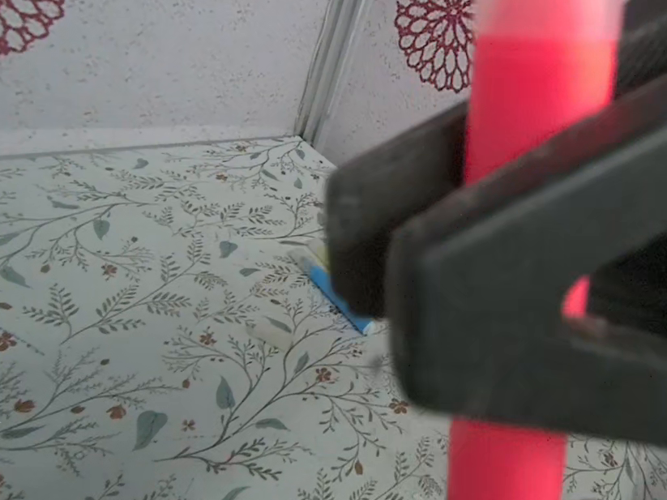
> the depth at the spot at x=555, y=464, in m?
Approx. 0.07 m.
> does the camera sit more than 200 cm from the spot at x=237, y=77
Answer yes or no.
No.
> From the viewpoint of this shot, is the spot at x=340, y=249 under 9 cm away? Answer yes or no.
Yes.
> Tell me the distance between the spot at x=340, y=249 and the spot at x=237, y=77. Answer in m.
Approx. 0.80 m.
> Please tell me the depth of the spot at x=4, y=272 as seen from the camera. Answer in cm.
Approx. 52 cm.
